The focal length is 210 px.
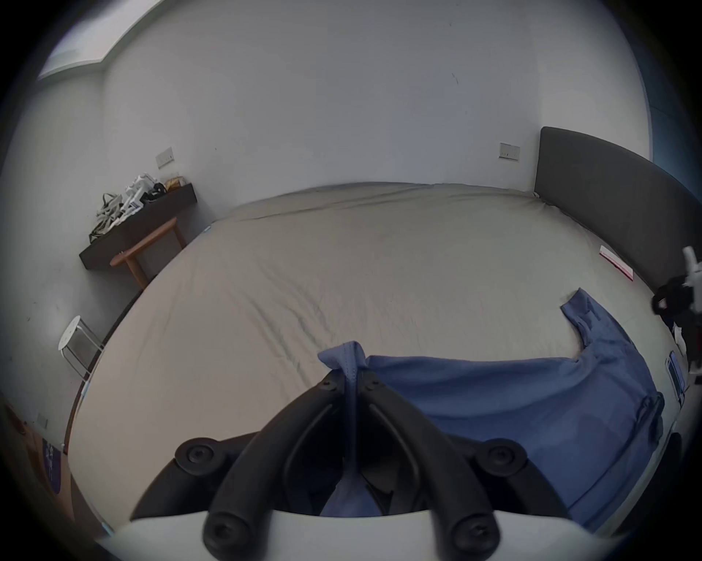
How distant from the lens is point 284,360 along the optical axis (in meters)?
0.291

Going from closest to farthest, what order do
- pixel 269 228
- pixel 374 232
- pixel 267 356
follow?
pixel 267 356 < pixel 374 232 < pixel 269 228

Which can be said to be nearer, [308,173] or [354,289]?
[354,289]

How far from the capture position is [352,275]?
0.440 m

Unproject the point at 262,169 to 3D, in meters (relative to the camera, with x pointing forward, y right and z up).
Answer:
(0.983, -0.495, 0.626)

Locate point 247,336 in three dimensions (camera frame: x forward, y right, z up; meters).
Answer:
(0.330, -0.183, -0.097)

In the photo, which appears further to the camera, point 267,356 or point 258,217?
point 258,217

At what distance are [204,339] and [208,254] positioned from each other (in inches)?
16.23

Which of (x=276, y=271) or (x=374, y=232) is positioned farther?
(x=374, y=232)

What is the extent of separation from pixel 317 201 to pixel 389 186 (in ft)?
1.238

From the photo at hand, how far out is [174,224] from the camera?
29.73 inches

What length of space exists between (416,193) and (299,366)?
0.879 m

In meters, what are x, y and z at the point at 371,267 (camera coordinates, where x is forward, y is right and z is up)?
(0.458, 0.045, 0.032)

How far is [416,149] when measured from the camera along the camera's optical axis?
929mm

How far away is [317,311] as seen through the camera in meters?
0.367

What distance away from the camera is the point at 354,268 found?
459 mm

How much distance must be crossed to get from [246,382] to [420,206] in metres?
0.784

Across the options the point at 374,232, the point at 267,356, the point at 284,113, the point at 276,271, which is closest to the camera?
the point at 267,356

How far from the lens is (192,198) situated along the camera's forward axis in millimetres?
1006

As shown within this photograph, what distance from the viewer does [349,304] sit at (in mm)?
373

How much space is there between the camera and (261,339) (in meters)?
0.324

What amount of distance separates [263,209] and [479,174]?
1.235 metres

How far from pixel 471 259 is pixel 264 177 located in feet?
3.614
